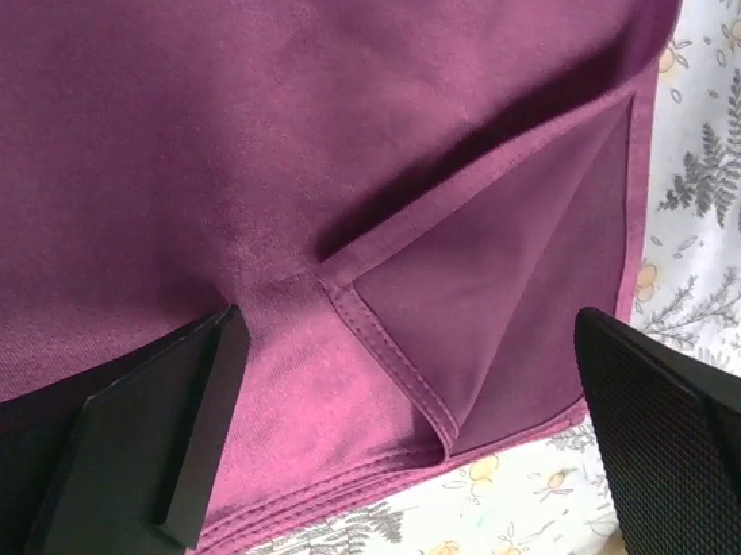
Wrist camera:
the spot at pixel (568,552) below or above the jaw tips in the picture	below
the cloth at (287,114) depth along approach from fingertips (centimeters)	3.0
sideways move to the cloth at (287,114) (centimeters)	left: 2.7
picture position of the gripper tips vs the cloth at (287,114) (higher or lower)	lower
